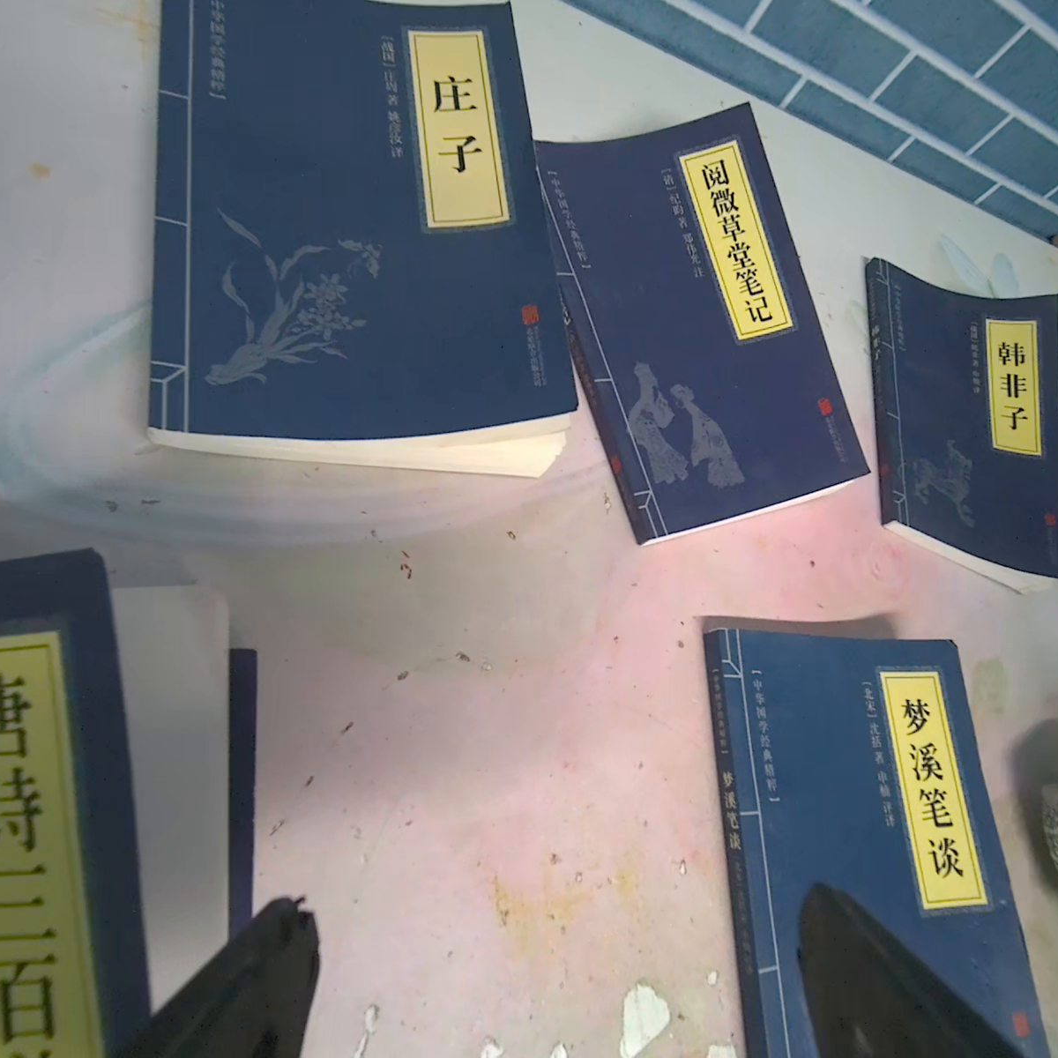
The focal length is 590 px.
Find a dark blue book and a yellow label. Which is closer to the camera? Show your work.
Dark blue book: pixel (972, 457), depth: about 35.8 cm
Yellow label: pixel (713, 170), depth: about 28.7 cm
Depths: 28.7 < 35.8
Closer: yellow label
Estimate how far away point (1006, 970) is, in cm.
23.8
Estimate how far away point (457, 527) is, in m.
0.21
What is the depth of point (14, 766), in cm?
11.0
